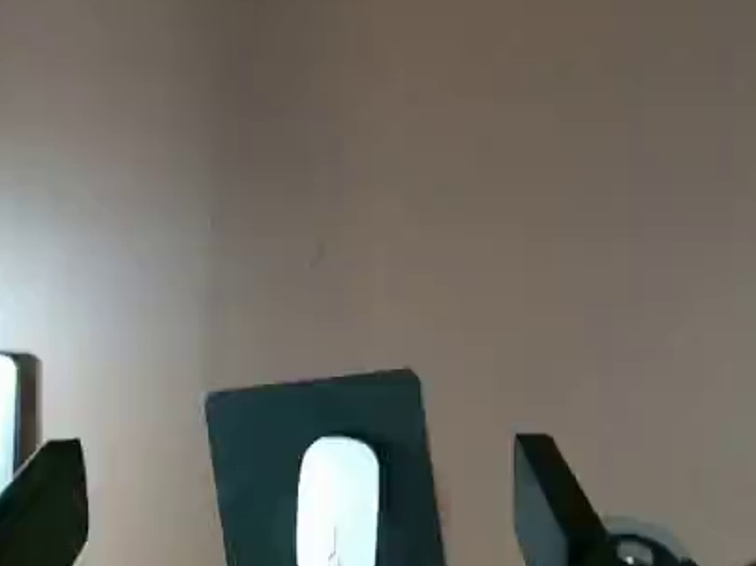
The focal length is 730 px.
<question>How far do I shift left or right to line up with the mouse at x=338, y=510? No need to be exact. Don't use digits.</question>
<answer>right by two millimetres</answer>
<question>Gripper vs the mouse at x=338, y=510 in the camera picture: move up or move down to point straight at it?</question>
<answer>down</answer>
<question>What advance is still needed to bring the fingertips level with the mouse at x=338, y=510? No need to be exact. Don't use digits.</question>
<answer>three hundred thirty-eight millimetres</answer>
